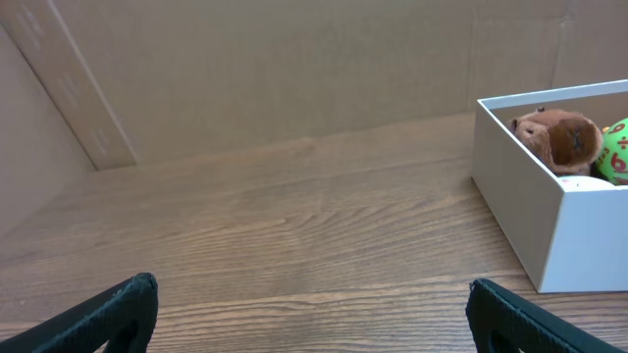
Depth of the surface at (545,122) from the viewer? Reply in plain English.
Close to 0.281 meters.
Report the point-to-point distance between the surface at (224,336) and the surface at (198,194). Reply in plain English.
They're about 0.275 meters apart.
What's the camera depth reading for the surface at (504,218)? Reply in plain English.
The camera is 0.316 meters from the surface at (504,218).
